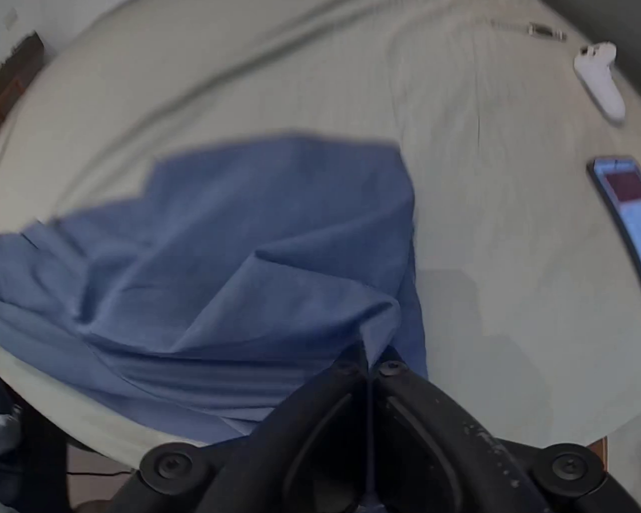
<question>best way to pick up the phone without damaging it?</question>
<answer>Grip it gently by the side edges, no pressure on the screen.</answer>
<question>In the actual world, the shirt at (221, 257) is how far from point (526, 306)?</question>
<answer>7.8 inches.</answer>
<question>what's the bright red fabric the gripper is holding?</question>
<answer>It's blue, not red, and looks like a crumpled cloth or garment.</answer>
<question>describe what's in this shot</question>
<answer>A black gripper holds a crumpled blue cloth over a pale fabric-covered surface, with a phone and a white controller-like object off to the right.</answer>
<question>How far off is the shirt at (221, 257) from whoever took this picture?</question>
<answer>7.3 inches.</answer>
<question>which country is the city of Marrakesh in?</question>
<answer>Marrakesh is in Morocco.</answer>
